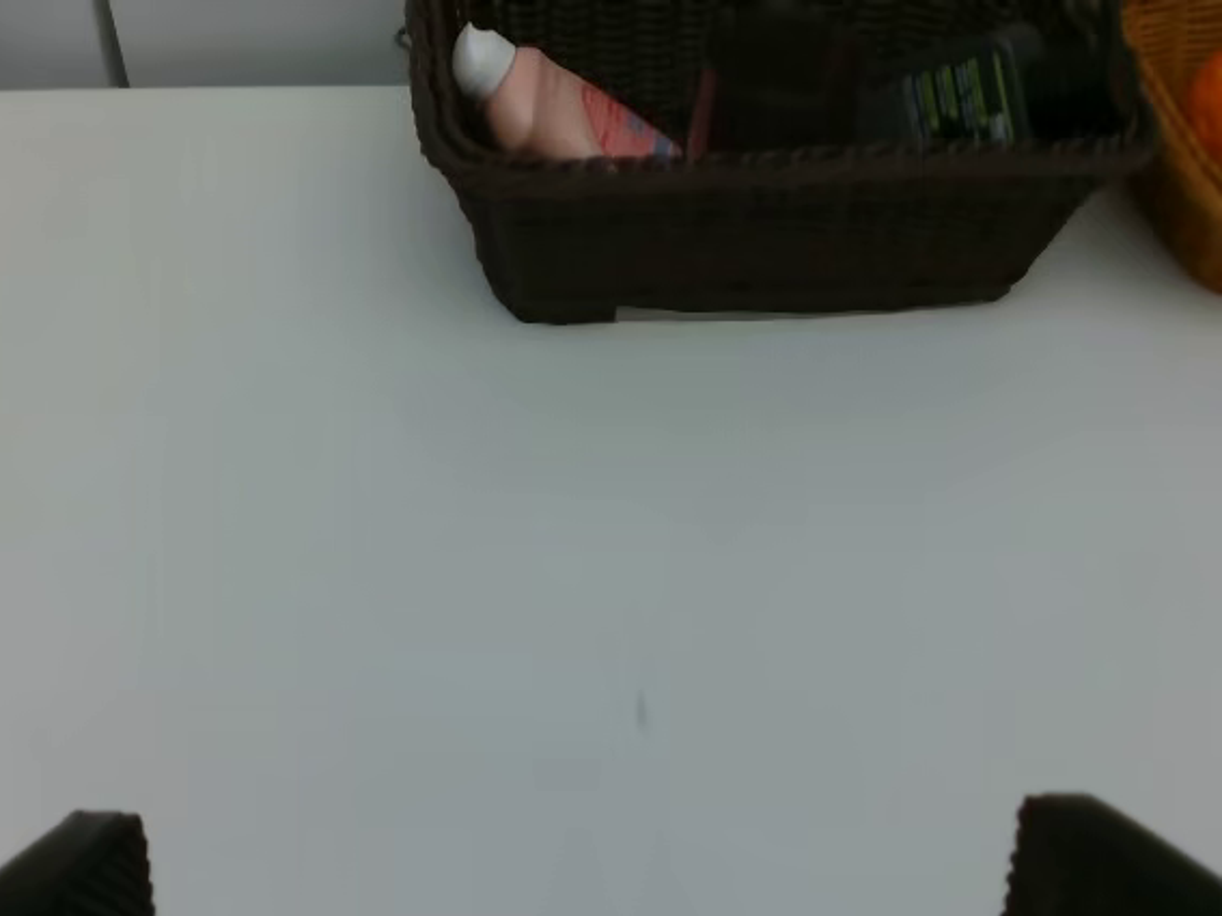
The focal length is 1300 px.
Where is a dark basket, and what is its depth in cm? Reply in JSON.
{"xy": [865, 227], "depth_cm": 53.2}
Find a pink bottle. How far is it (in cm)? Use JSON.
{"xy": [544, 113], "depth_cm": 55.4}
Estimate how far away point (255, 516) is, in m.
0.51
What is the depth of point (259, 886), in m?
0.42
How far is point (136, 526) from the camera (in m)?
0.50
